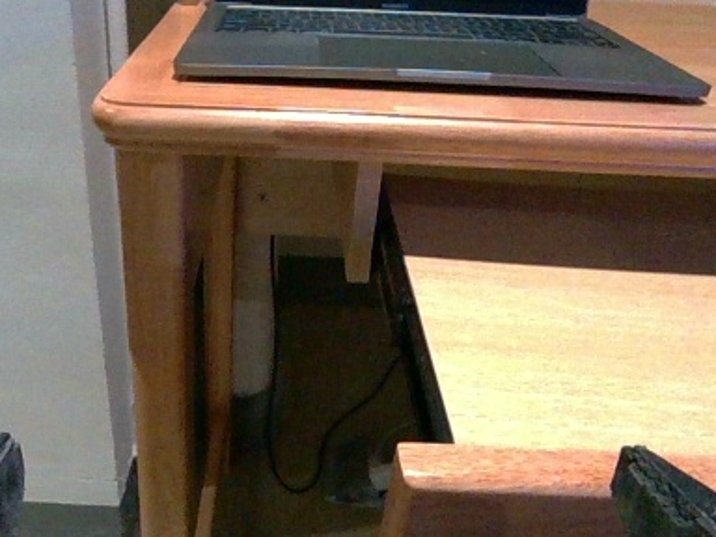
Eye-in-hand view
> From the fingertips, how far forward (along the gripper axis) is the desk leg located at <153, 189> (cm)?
31.2
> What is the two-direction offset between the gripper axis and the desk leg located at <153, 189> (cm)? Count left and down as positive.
6.1, 7.7
